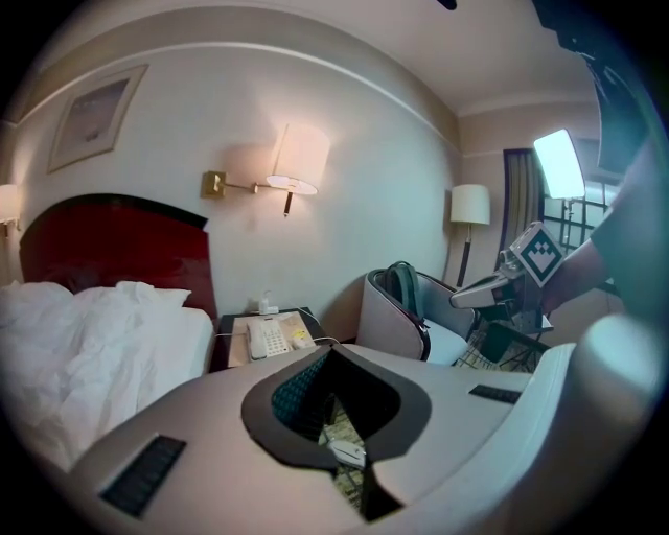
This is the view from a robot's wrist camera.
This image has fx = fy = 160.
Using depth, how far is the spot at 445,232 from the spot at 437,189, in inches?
Approx. 20.8in.
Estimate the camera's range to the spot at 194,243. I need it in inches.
Approx. 24.8in.
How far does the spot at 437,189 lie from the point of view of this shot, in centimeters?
Approx. 138.1cm.
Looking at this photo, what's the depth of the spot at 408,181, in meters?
Approx. 1.162m.
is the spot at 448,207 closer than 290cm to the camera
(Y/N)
Y.
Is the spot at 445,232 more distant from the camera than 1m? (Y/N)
Y.
